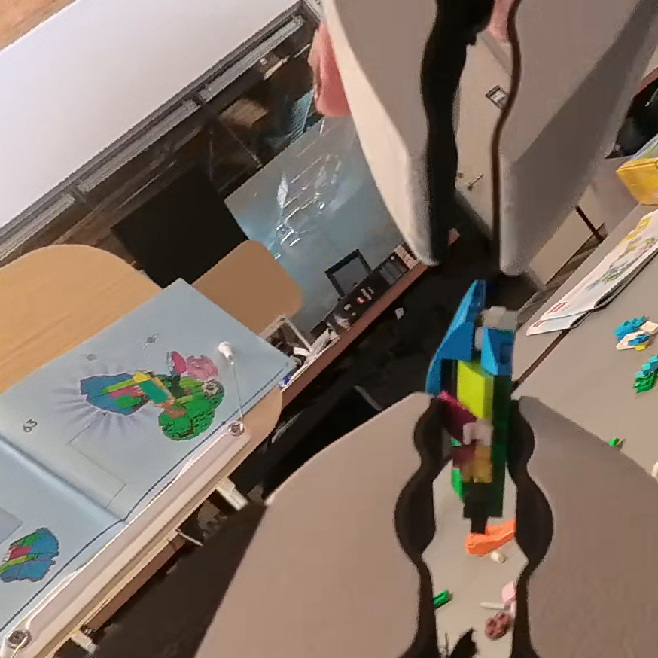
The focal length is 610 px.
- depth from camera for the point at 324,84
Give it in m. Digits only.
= 0.193
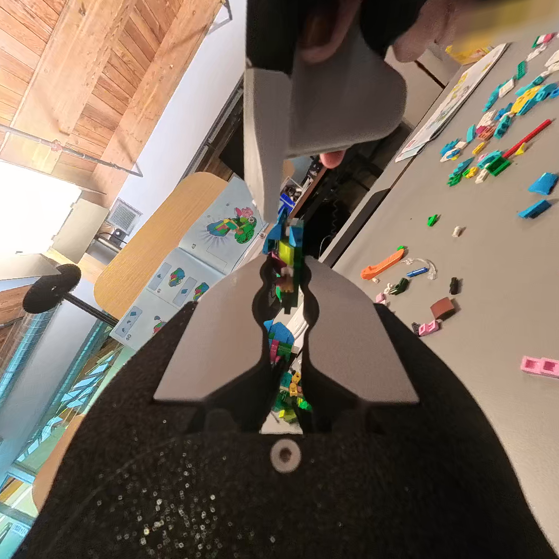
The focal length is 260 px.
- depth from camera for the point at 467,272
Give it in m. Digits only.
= 0.216
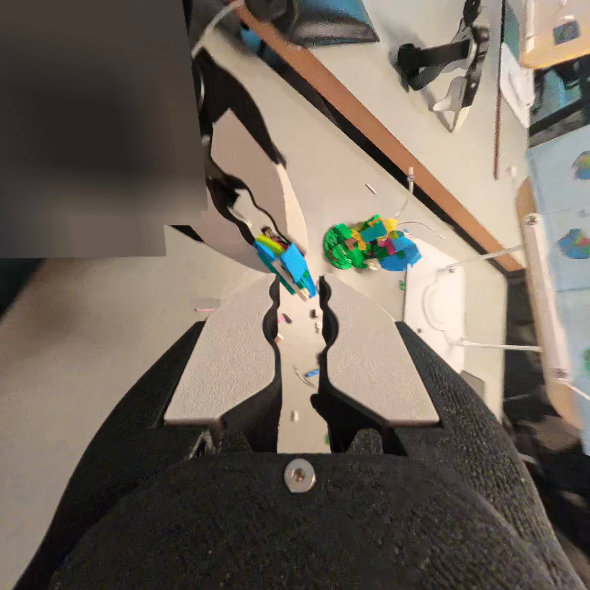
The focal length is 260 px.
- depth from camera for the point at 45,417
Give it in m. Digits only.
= 0.208
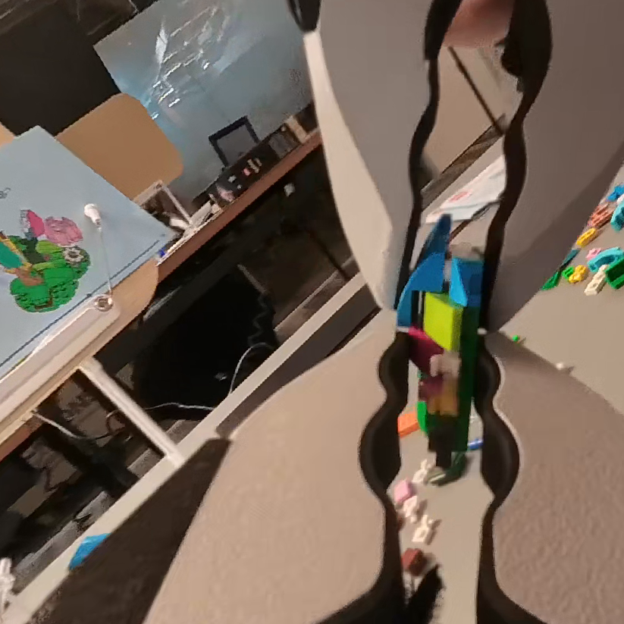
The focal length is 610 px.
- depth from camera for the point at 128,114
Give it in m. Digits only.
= 1.765
